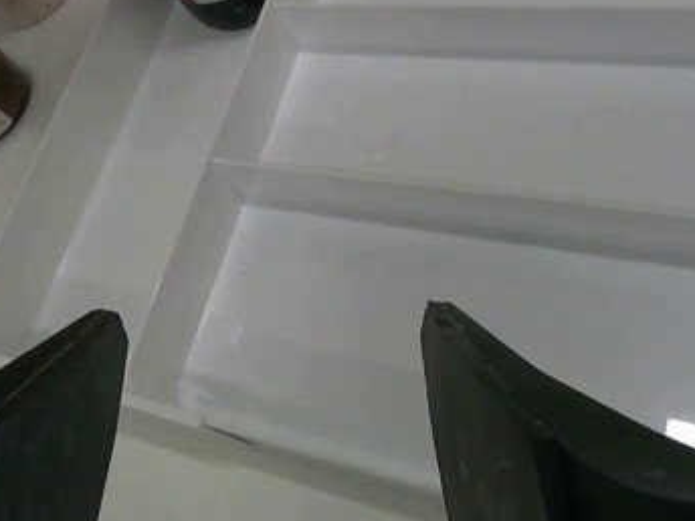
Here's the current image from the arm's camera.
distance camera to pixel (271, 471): 301 mm
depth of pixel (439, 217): 315 mm
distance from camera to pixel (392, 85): 348 mm
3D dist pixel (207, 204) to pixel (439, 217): 96 mm
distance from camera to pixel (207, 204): 331 mm
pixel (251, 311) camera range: 327 mm
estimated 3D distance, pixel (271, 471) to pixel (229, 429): 29 mm
